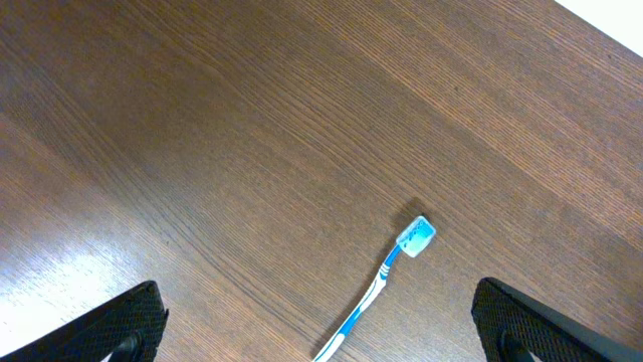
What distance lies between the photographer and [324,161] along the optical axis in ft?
1.094

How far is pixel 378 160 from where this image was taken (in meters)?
0.329

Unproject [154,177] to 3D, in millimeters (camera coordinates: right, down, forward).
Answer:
(-180, -4, 348)

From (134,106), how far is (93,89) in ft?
0.166

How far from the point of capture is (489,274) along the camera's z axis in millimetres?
320

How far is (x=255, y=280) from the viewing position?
340 millimetres

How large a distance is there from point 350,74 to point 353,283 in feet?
0.693

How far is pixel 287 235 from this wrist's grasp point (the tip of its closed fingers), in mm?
244

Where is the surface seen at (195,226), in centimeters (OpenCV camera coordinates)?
(-13.4, 4.8, 34.5)

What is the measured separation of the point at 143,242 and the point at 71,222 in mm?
86

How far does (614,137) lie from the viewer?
312 mm

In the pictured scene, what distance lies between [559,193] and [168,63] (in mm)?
421

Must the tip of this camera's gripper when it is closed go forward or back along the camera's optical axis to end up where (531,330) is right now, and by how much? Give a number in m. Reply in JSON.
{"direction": "back", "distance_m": 0.025}

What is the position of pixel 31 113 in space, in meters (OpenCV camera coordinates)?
(-0.324, -0.076, 0.359)

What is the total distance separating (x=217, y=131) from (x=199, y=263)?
141mm

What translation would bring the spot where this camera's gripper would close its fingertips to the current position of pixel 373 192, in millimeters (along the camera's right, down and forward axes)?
(52, -23, 234)

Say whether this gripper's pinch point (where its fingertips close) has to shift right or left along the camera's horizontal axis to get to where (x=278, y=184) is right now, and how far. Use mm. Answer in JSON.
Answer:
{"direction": "left", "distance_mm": 44}

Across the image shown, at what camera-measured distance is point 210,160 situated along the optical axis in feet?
1.125

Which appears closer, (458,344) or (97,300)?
(458,344)

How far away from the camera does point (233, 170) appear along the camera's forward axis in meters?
0.341

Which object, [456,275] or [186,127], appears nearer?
[456,275]

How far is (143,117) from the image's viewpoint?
13.73 inches

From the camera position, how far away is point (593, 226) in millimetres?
311

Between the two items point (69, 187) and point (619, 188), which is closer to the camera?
point (619, 188)

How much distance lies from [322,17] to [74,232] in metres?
0.354
